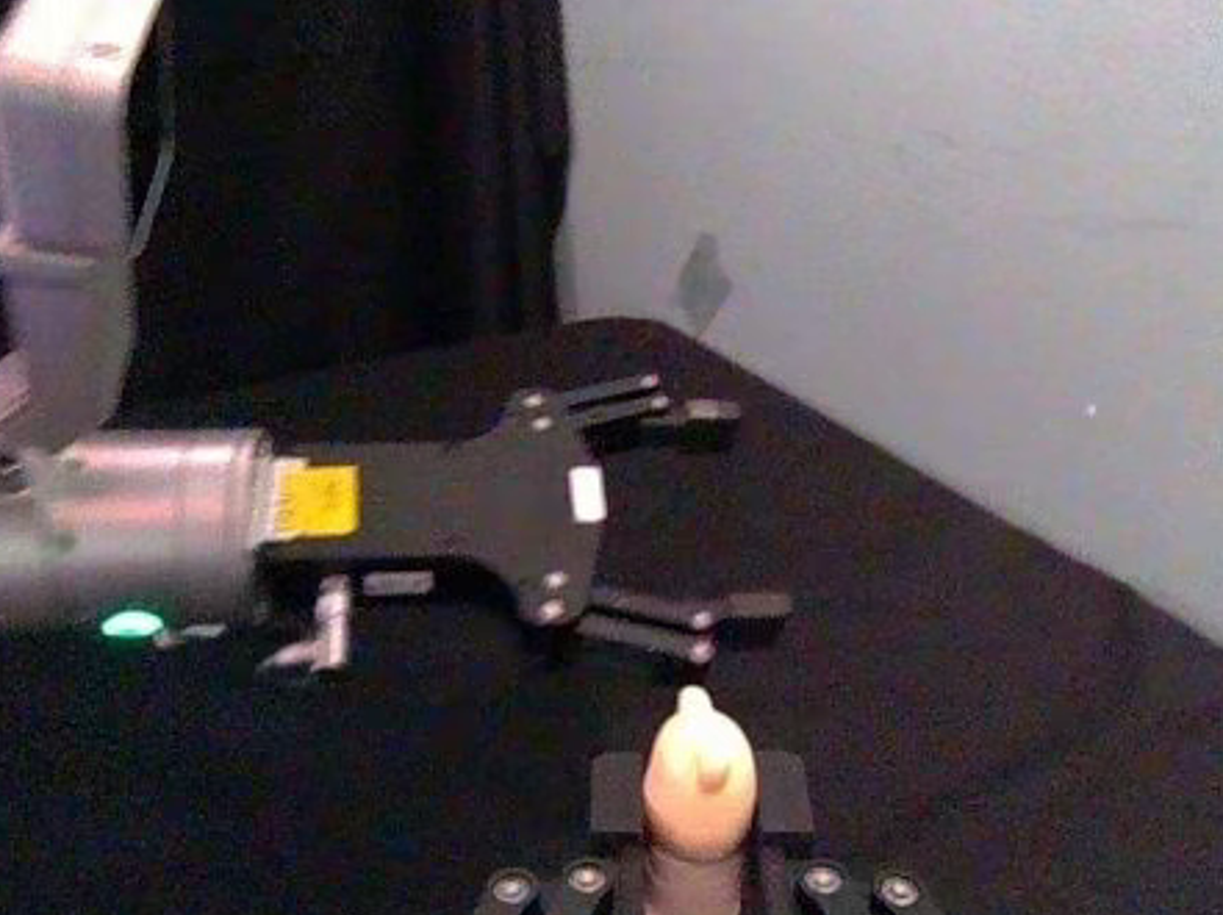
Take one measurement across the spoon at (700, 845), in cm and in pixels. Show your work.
Real size ≈ 1.2 cm
Edge pixels: (649, 845), (740, 846)
Size in pixels = sqrt((740 - 649)^2 + (846 - 845)^2) = 91 px
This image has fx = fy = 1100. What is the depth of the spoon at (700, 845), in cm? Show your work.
Distance from the camera = focal length * real size / size in pixels = 1100 * 1.2 / 91 = 14.5 cm
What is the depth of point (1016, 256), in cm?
53.4
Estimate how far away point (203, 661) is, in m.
0.47
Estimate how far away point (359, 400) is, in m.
0.74
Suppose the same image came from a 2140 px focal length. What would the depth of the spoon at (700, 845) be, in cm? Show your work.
Distance from the camera = focal length * real size / size in pixels = 2140 * 1.2 / 91 = 28.2 cm
